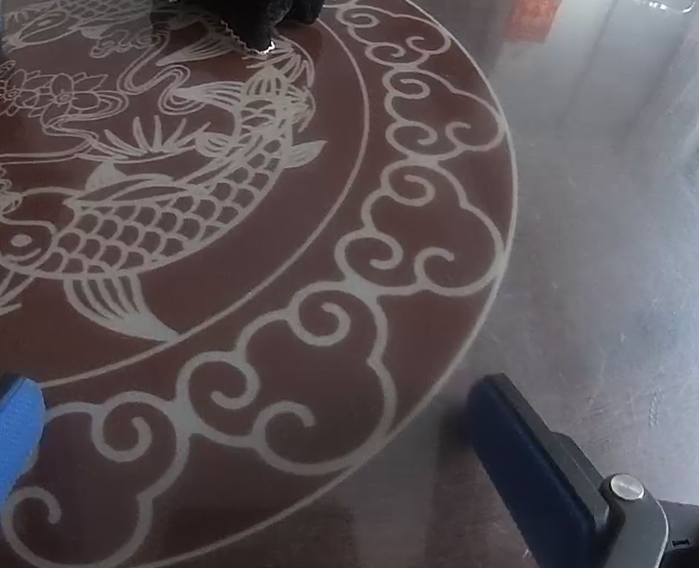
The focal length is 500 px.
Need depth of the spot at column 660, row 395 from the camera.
about 14.1 cm
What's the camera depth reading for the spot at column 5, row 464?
about 8.8 cm
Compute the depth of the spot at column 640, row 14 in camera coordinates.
about 29.9 cm
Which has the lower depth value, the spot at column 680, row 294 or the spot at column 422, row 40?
the spot at column 680, row 294
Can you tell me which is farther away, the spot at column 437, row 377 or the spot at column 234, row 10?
the spot at column 234, row 10
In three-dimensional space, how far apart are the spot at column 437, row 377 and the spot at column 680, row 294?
about 11.0 cm
